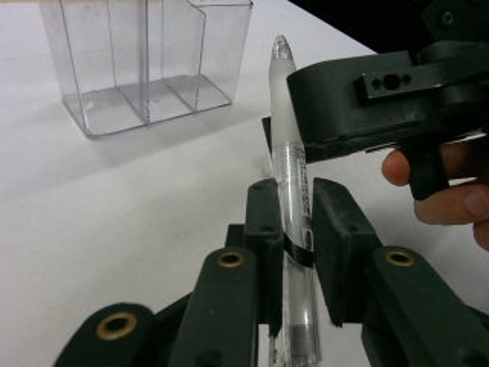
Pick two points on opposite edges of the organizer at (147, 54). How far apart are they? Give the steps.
Real span ≈ 13.1 cm
Edges: (55, 68), (239, 68)
Span in pixels = 239 - 55 = 184 px
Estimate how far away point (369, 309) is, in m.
0.071
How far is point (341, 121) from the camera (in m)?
0.105
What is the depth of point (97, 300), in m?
0.157
